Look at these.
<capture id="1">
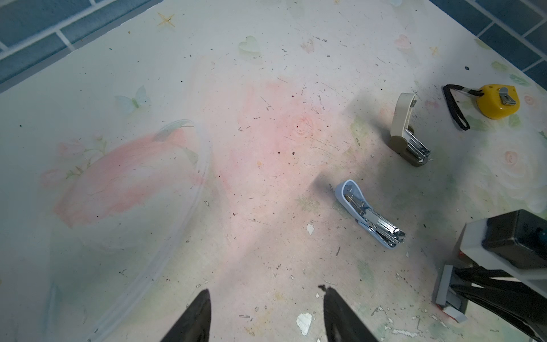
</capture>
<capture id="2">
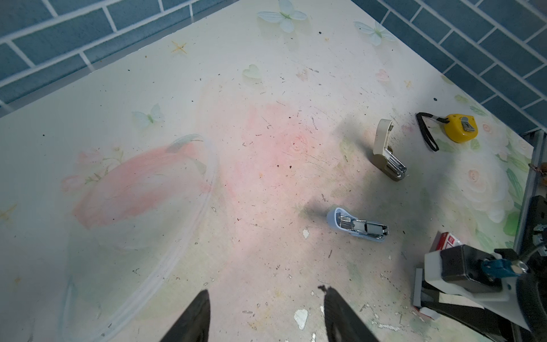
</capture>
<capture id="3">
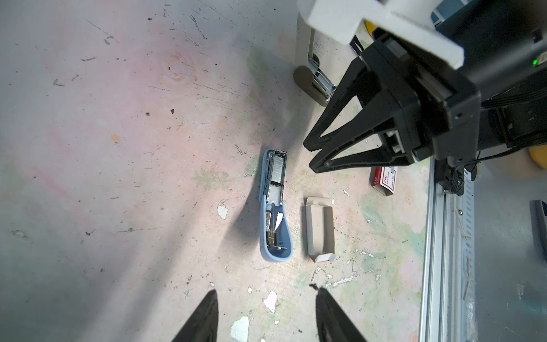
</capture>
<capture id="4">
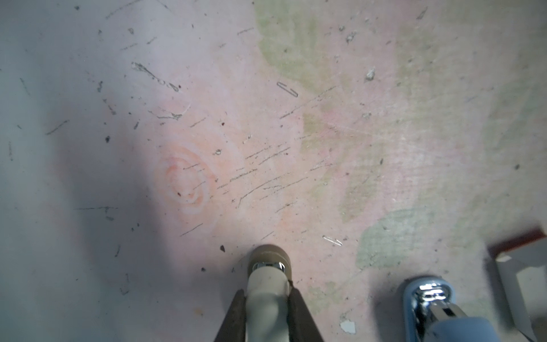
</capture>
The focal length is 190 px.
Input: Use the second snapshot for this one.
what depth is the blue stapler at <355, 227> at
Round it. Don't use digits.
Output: Twenty-eight centimetres.
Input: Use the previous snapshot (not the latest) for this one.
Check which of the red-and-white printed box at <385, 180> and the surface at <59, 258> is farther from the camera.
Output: The red-and-white printed box at <385, 180>.
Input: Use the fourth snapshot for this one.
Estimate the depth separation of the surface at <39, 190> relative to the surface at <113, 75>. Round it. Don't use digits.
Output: Two centimetres.
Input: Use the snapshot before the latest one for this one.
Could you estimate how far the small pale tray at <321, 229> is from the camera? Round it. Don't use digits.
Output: Twenty-two centimetres.
